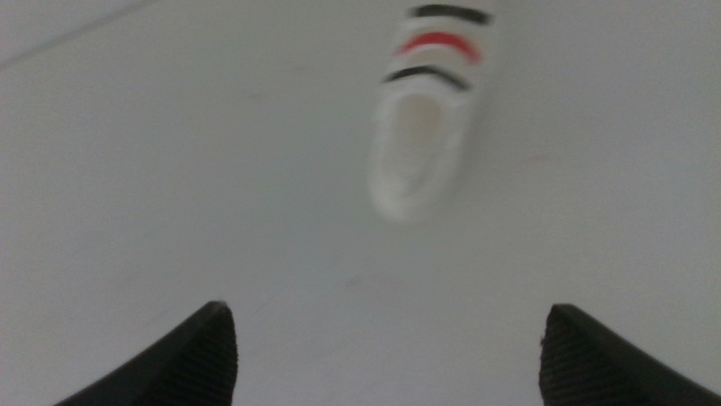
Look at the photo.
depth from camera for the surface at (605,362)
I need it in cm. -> About 9.2 centimeters.
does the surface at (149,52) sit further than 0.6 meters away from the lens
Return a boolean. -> False
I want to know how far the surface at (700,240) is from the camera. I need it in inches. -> It's about 9.8 inches away.
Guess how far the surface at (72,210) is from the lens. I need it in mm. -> Approximately 336 millimeters.
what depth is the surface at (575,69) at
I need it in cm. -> The surface at (575,69) sits about 27.6 centimeters away.
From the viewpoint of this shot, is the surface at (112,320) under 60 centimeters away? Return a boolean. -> True
